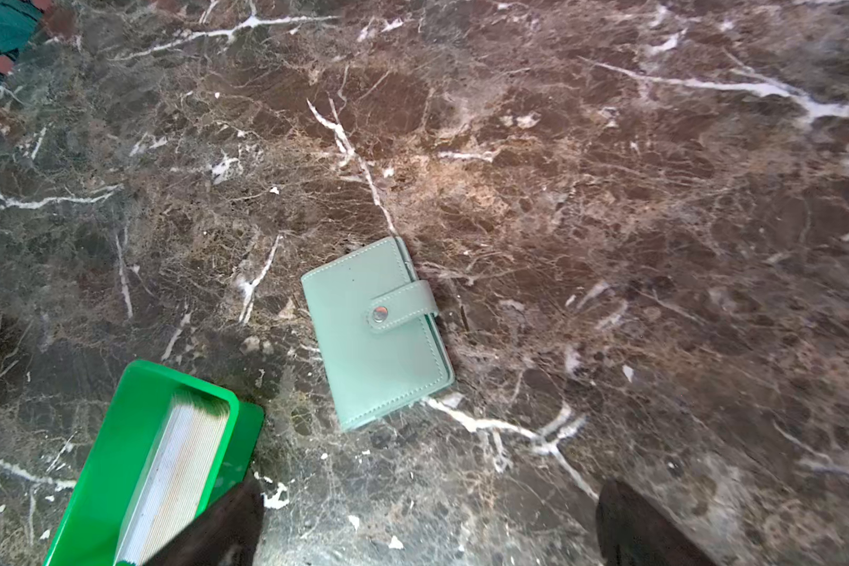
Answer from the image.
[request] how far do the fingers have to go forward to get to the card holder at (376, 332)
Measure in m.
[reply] 0.14 meters.
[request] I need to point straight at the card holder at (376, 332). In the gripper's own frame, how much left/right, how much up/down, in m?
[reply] 0.03 meters left, then 0.04 meters down.
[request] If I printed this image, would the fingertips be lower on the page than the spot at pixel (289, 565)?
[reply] No.
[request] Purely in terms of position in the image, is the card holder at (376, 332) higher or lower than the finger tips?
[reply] Higher.
